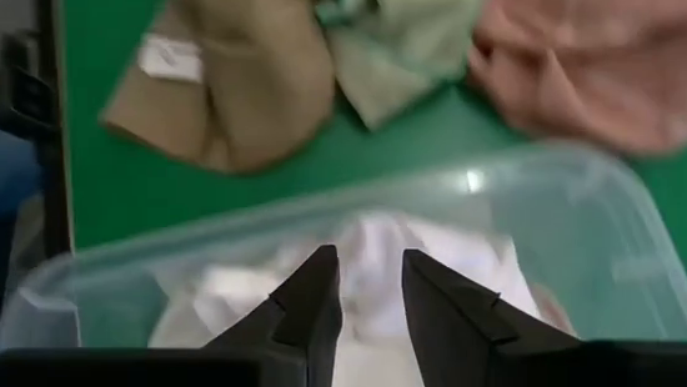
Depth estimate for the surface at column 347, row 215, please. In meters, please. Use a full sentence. From the viewpoint of this photo, the surface at column 347, row 215 is 0.291 meters away.
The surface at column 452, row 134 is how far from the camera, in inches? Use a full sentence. Looking through the camera, the surface at column 452, row 134 is about 11.8 inches away.
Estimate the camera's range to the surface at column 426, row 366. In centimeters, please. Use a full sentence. Measured from the camera, the surface at column 426, row 366 is 8.4 centimeters away.
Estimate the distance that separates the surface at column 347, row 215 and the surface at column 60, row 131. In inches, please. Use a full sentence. In the real scene, the surface at column 347, row 215 and the surface at column 60, row 131 are separated by 10.2 inches, point to point.
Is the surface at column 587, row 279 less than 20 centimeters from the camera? nope
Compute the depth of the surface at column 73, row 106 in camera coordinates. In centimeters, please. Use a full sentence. The distance between the lens and the surface at column 73, row 106 is 34.0 centimeters.
